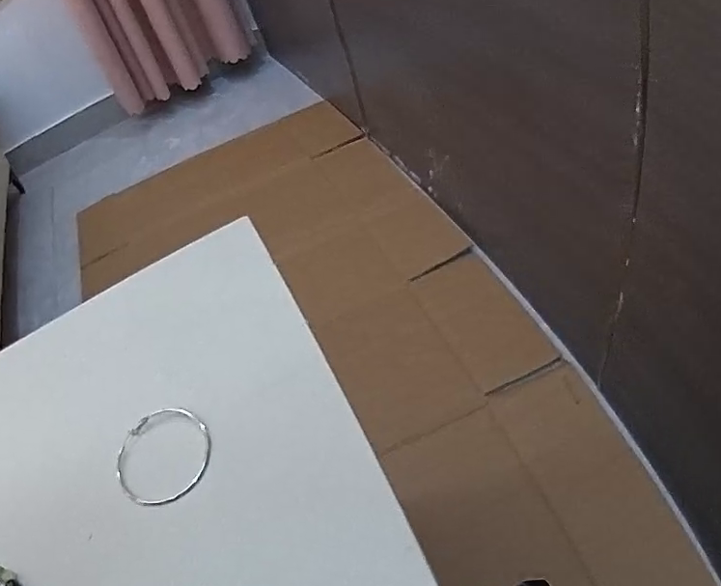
<question>How far does the surface at (x=677, y=393) lie from the point of view of this shot (m)? Reply in plain English.</question>
<answer>Close to 0.562 meters.</answer>
<question>the surface at (x=690, y=516) or the surface at (x=104, y=376) nearer to camera
Reply in plain English.</question>
<answer>The surface at (x=104, y=376) is nearer.</answer>
<question>Nearer to camera: the surface at (x=462, y=224), or the surface at (x=644, y=377)? Reply in plain English.</question>
<answer>The surface at (x=644, y=377) sits closer.</answer>
<question>How far off is the surface at (x=458, y=298) from whoever took this picture (m)? Reply in plain English.</question>
<answer>About 0.894 meters.</answer>
